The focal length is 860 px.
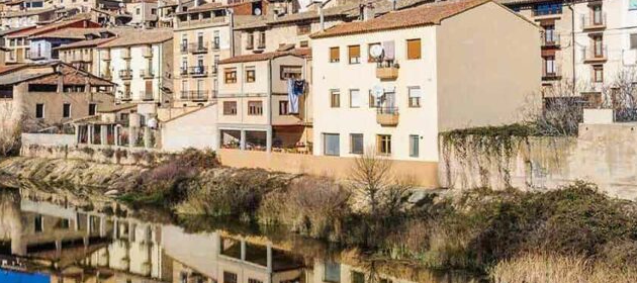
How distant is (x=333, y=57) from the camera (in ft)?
110

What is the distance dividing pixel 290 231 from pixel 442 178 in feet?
17.4

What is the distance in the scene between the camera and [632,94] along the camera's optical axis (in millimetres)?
31429

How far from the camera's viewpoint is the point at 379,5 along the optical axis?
4638 cm

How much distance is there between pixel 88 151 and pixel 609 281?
108ft

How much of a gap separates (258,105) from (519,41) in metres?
11.6

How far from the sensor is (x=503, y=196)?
25492 millimetres

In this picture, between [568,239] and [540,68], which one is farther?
[540,68]

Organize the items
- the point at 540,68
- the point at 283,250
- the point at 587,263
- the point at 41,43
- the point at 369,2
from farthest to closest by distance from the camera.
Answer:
the point at 41,43
the point at 369,2
the point at 540,68
the point at 283,250
the point at 587,263

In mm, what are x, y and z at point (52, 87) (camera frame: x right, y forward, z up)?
(-16711, 52944, 3397)

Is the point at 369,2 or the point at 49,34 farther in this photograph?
the point at 49,34

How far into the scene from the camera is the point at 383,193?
27.9 metres

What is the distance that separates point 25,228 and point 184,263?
9169 mm

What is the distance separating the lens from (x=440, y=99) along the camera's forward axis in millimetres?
29169

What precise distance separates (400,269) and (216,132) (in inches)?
717

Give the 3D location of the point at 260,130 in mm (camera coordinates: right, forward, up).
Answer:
(-2529, 37138, 462)

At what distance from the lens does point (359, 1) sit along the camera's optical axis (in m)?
51.0

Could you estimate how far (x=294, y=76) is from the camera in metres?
37.5

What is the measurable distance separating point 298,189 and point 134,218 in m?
7.68

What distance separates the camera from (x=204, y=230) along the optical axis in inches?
1199

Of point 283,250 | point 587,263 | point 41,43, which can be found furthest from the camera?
point 41,43

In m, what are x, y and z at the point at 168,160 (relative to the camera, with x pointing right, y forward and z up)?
(-6.88, 38.94, -0.86)
